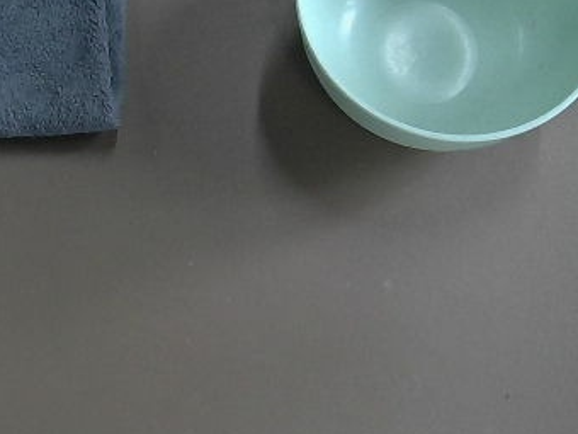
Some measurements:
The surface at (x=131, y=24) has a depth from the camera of 394 mm.
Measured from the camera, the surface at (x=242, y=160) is 381 mm away.
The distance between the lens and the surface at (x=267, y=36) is 399 mm.
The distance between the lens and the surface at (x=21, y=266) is 357 mm.
